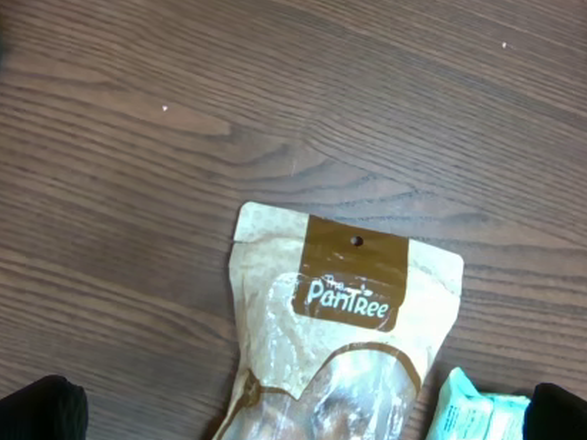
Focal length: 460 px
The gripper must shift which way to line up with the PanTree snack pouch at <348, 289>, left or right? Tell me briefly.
My answer: right.
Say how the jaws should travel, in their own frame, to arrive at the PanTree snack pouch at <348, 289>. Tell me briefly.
You'd move 3.0 cm right, 8.0 cm down and 17.1 cm forward.
